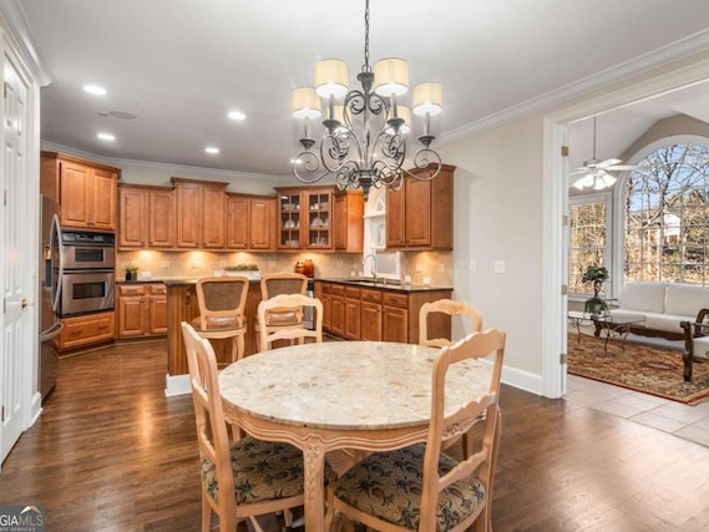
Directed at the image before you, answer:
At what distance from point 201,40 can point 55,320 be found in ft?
9.38

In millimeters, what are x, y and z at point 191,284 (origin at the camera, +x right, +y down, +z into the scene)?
(-1510, 174, 3808)

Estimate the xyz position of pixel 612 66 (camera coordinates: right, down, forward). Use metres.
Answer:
(1.97, -1.52, 3.06)

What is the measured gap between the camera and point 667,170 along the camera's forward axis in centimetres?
622

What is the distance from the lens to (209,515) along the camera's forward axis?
153cm

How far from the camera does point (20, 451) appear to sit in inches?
103

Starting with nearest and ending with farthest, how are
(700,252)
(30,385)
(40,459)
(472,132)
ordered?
(40,459)
(30,385)
(472,132)
(700,252)

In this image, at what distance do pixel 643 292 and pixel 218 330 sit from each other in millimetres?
6136

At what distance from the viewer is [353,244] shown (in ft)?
22.2

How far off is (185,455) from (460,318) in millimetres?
3125

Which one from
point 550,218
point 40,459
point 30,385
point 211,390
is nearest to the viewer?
point 211,390

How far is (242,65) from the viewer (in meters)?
3.15

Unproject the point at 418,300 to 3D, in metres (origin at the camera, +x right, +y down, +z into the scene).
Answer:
(0.72, 0.39, 4.55)

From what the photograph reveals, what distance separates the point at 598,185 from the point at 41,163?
7.35 metres

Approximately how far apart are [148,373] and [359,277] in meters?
3.66

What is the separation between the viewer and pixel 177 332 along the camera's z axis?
12.5 ft

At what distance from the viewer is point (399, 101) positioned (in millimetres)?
3728

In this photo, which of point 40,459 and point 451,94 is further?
point 451,94

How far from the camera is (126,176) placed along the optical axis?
6.35 metres

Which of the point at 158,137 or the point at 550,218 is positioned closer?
the point at 550,218

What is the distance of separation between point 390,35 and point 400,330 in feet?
9.77

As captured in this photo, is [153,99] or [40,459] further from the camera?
[153,99]

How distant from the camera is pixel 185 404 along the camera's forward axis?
11.5 feet
